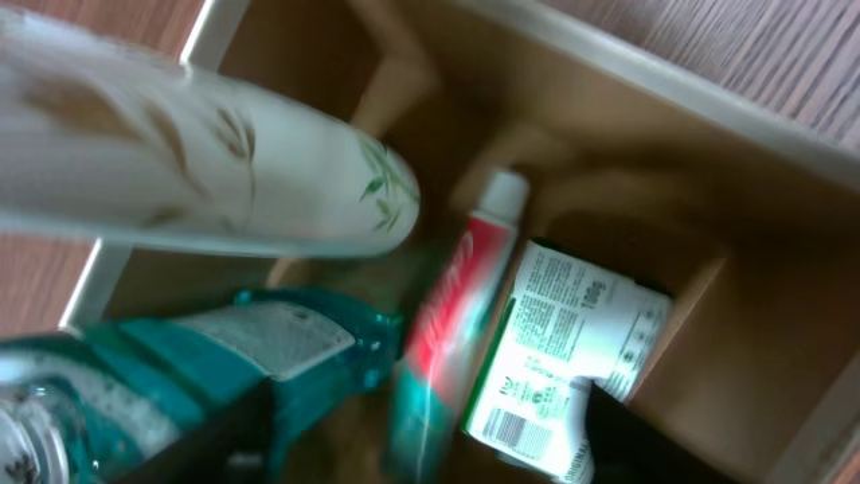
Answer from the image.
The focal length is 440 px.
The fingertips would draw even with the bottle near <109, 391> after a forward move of 0.01 m.
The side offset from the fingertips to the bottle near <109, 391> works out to 0.08 m left.
